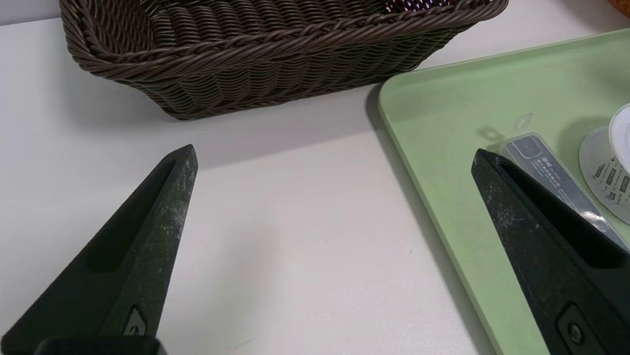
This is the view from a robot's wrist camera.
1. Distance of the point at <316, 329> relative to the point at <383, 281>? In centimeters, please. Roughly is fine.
roughly 6 centimeters
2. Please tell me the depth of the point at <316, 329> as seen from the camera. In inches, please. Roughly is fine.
Close to 9 inches.
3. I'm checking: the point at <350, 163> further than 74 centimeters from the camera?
nope
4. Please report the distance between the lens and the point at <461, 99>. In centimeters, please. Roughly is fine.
The camera is 34 centimeters from the point at <461, 99>.
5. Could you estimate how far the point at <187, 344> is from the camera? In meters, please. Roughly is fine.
Roughly 0.23 meters.
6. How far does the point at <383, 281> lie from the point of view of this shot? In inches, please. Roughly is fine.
Around 10 inches.
